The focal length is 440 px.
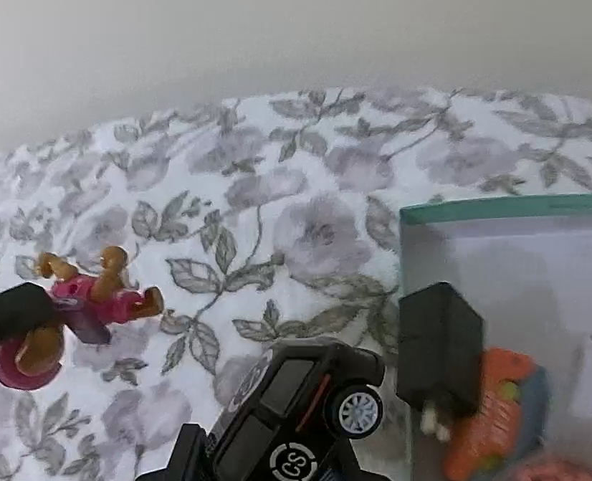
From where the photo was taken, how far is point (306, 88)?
44.4 centimetres

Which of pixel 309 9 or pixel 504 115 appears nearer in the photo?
pixel 504 115

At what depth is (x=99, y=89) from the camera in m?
0.52

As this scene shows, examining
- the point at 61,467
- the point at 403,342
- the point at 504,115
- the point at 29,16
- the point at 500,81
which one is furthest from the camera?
the point at 29,16

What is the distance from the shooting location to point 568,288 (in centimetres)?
22.7

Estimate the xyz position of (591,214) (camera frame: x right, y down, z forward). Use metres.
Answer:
(0.191, -0.026, 0.241)

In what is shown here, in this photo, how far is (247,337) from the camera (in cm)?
26.5

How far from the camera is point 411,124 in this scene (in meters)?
0.36

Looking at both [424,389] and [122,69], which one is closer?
[424,389]

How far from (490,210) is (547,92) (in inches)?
7.97

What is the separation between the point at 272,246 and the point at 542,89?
0.984ft

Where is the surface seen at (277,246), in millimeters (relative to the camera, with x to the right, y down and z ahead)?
(-13, 4, 306)

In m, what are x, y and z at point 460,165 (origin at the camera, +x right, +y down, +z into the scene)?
(0.123, -0.059, 0.313)

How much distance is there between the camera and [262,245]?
1.018 feet

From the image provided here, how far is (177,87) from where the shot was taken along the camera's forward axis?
48.7cm

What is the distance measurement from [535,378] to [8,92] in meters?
0.73

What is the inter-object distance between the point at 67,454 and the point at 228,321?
0.14m

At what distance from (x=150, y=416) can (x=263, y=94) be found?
350 mm

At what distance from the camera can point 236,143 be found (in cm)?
40.3

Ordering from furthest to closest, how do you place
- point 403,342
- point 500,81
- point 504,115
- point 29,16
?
point 29,16 > point 500,81 > point 504,115 > point 403,342

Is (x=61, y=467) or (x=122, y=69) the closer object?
(x=61, y=467)

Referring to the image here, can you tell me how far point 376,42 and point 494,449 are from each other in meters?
0.36

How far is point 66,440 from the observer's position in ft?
0.81
